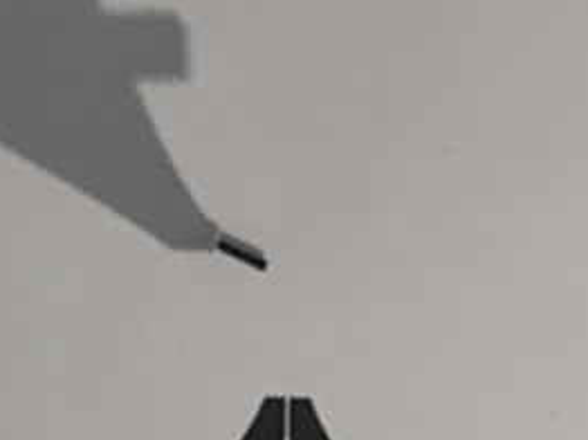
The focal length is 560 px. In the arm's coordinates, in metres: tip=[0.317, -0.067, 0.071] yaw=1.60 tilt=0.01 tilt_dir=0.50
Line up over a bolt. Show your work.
Bolt: at (234, 252)
Going straight down, the gripper lands at: (289, 331)
Error right in the image: about -0.016 m
Error up in the image: about 0.027 m
Image right, in the arm's axes = (cos(yaw), sin(yaw)) = (cos(1.60), sin(1.60)) = (-0.029, 1.000)
Image up, in the arm's axes = (-sin(yaw), cos(yaw)) = (-1.000, -0.029)
Move = error right * image right + error up * image up = -0.016 * (-0.029, 1.000) + 0.027 * (-1.000, -0.029) = (-0.027, -0.017) m
New position = tip + move = (0.317, -0.067) + (-0.027, -0.017) = (0.290, -0.084) m
Distance to move = sqrt((-0.027)^2 + (-0.017)^2) = 0.032 m
Lined up before the move (within 0.02 m)? 0.032 >= 0.02, so no
